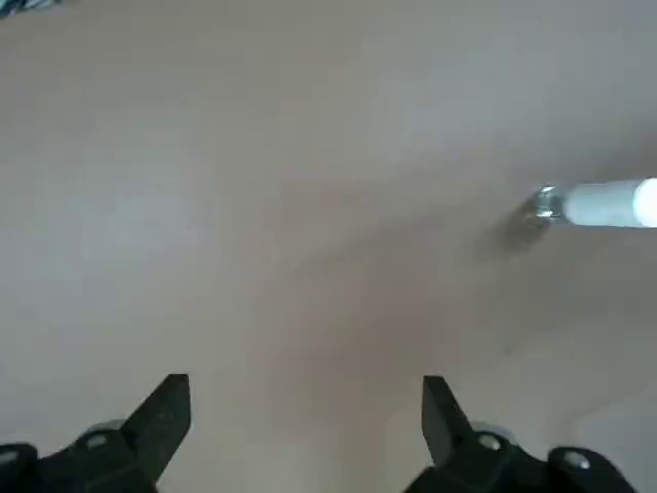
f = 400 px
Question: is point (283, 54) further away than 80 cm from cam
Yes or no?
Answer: no

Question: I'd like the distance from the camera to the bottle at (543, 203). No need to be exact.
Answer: around 65 cm

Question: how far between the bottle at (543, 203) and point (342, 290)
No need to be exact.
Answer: around 36 cm

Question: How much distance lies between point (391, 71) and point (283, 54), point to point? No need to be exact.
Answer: around 16 cm

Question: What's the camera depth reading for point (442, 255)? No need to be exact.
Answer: around 63 cm

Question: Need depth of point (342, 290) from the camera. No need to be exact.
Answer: around 60 cm

